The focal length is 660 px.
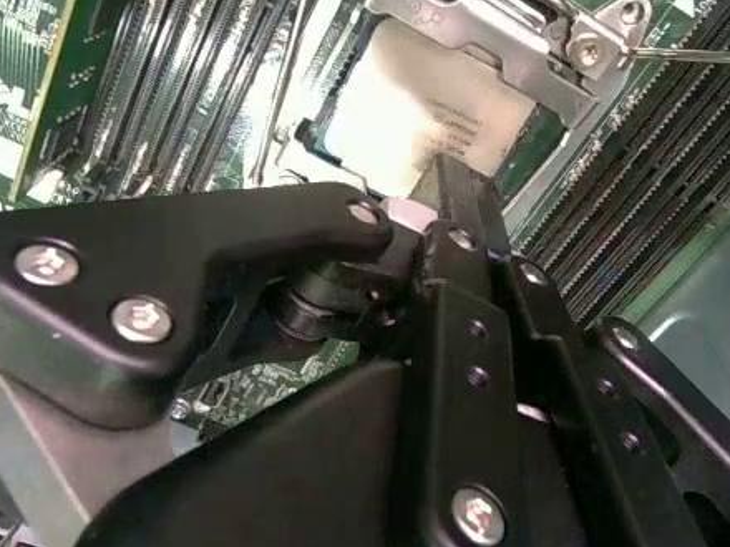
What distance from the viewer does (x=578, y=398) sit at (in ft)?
0.303

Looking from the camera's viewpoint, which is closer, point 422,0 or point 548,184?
point 422,0

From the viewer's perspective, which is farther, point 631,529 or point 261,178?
point 261,178

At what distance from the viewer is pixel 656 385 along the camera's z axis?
0.362ft

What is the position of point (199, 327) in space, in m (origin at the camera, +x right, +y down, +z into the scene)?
(-0.019, 0.006, 0.078)

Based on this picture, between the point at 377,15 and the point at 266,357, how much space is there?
0.087m

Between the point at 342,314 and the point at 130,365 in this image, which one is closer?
the point at 130,365

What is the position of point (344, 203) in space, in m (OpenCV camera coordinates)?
(-0.004, -0.012, 0.116)

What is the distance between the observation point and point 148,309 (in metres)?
0.075

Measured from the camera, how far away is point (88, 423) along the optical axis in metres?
0.073

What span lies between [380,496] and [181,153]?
0.131 m

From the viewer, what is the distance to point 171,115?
0.173m

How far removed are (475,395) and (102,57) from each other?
127 millimetres

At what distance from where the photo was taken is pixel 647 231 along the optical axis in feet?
0.599

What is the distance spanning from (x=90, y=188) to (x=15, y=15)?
46 mm

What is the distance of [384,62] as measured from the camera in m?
0.156

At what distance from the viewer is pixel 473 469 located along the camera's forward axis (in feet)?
0.233

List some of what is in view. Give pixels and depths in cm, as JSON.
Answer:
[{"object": "metal-framed socket", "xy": [500, 0], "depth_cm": 14.5}, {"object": "cpu", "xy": [417, 110], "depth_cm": 16.2}]
